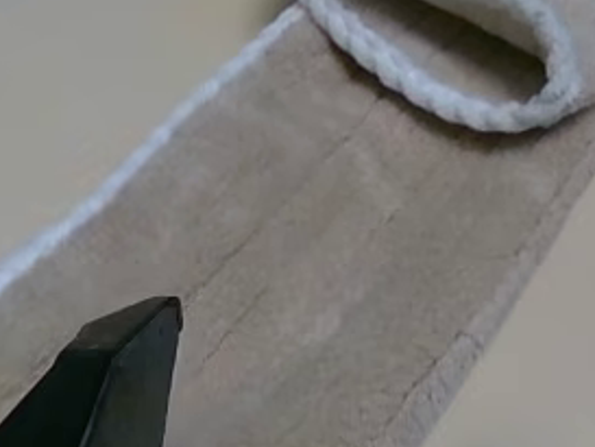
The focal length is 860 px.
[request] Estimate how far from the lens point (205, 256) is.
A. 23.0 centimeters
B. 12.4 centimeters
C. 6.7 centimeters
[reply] A
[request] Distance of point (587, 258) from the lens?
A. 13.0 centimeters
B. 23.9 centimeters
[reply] B
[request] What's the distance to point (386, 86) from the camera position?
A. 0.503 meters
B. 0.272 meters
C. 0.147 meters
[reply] B
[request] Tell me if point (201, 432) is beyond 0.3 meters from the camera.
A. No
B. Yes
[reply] A
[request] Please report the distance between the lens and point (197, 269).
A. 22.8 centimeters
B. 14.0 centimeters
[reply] A
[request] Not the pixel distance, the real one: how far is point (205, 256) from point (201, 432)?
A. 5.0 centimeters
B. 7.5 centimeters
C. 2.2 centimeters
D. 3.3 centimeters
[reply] A
